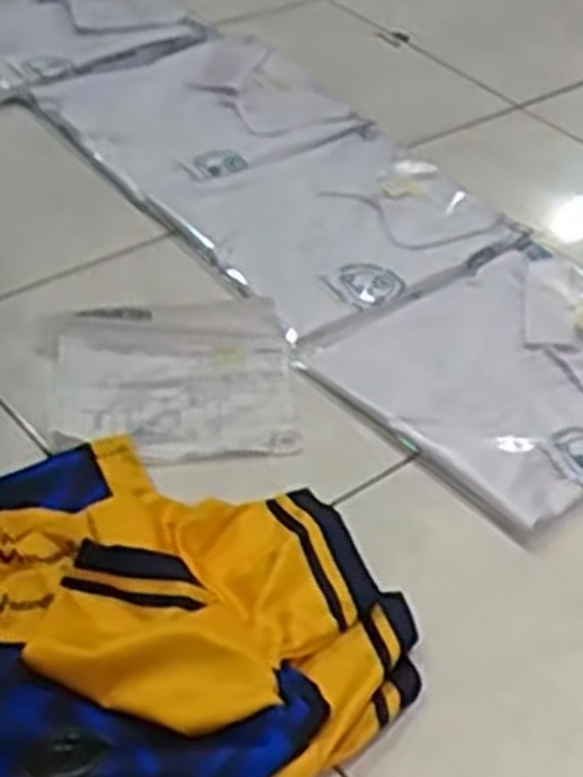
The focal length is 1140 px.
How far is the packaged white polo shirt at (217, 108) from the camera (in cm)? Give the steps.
Endpoints: (33, 91), (359, 123)
True span ~ 35.6 cm
Span in the image = sqrt((359 - 33)**2 + (123 - 91)**2) = 328 px
Distance from the camera = focal length * true span / span in the image = 1140 * 35.6 / 328 = 123.7 cm
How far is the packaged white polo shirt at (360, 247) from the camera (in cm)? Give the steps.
Endpoints: (161, 206), (515, 235)
True span ~ 35.6 cm
Span in the image = sqrt((515 - 161)**2 + (235 - 206)**2) = 355 px
Distance from the camera = focal length * true span / span in the image = 1140 * 35.6 / 355 = 114.3 cm
